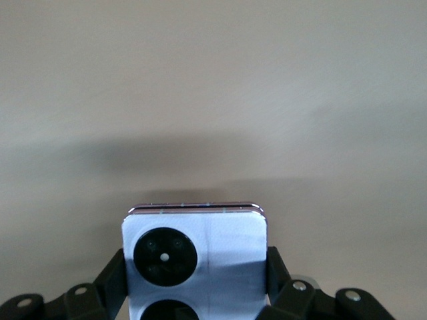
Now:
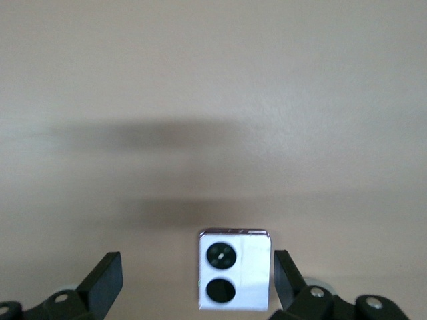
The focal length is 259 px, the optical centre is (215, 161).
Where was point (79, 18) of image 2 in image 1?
out of view
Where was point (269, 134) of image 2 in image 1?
out of view
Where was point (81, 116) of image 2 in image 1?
out of view
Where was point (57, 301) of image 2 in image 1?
on the gripper
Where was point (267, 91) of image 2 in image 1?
out of view
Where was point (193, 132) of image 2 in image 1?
out of view
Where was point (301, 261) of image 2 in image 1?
out of view
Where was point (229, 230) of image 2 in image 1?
out of view
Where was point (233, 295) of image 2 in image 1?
out of view
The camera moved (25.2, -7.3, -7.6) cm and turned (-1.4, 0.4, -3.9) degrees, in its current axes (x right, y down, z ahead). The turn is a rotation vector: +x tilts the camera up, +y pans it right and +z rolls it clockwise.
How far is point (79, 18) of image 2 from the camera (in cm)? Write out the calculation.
Same point in image 1: out of view, so can't triangulate
Depth by eye ~ 25.3 cm
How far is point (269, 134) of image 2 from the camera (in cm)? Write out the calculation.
Same point in image 1: out of view, so can't triangulate
Depth by eye ~ 26.2 cm
